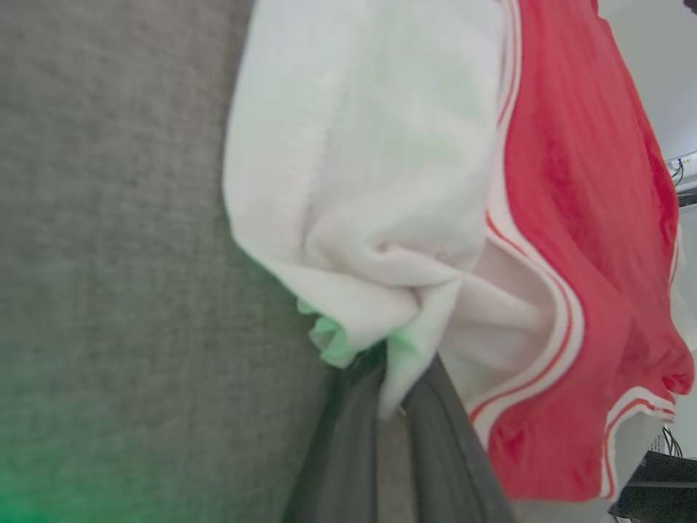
How far off is point column 208, row 340 from whoever took this picture in cm?
About 7.3 centimetres.
What's the depth of point column 179, row 35 in this frame in cm?
6.9 centimetres, roughly.
Give me the range from the camera to point column 187, row 323. Report lengths in cm.
Approximately 7.0 centimetres.
What is the direct line distance between point column 38, row 330 and point column 8, row 165 in cm?
It comes to 2.4 centimetres.
Give the depth of point column 136, row 315 relative to the camera. Report lengths in cm.
It's about 6.5 centimetres away.
Say the depth of point column 8, row 165. Report lengths in cm.
5.4 centimetres or so.
Tell me the distance from the viewpoint to point column 38, row 330. Report lengths in cm.
Roughly 5.6 centimetres.
